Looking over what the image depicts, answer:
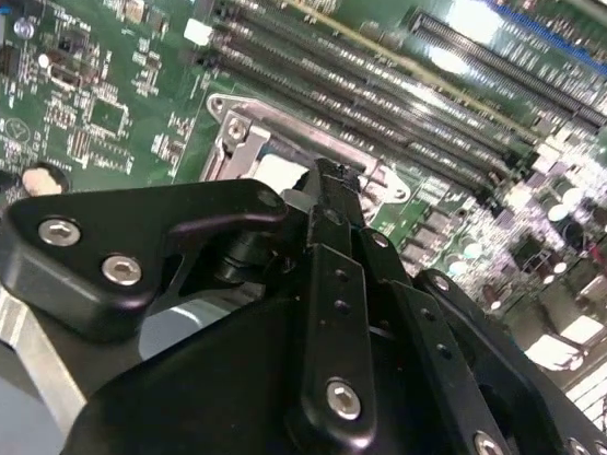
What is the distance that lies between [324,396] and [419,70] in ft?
0.492

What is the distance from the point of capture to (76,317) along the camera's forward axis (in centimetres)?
6.6

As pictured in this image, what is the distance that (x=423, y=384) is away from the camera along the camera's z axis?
77 millimetres

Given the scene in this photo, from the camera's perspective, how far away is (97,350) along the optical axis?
68 millimetres

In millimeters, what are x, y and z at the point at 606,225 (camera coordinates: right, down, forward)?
(136, -1, 195)

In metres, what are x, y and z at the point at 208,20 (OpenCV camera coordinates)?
(-0.036, -0.078, 0.159)

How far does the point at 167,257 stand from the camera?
93mm

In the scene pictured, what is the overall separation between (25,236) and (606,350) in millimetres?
237

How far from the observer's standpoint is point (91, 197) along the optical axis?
80mm

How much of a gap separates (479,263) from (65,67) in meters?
0.214

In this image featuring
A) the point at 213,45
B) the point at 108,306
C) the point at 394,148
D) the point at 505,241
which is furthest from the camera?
the point at 505,241

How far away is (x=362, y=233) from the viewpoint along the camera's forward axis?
0.422 feet

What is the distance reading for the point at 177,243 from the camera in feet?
0.284

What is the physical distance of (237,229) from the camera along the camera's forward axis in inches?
3.96

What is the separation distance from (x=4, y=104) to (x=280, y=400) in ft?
0.687

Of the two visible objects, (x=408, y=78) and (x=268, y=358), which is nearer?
(x=268, y=358)

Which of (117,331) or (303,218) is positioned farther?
(303,218)

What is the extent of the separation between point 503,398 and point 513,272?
144mm

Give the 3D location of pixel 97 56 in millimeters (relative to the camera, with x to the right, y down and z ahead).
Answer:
(-90, -75, 184)

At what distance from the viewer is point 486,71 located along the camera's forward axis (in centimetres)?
16.9

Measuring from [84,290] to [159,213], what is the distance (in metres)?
0.025

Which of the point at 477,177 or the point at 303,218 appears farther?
the point at 477,177

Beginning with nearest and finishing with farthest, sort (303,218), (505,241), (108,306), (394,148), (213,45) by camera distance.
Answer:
(108,306) → (303,218) → (213,45) → (394,148) → (505,241)
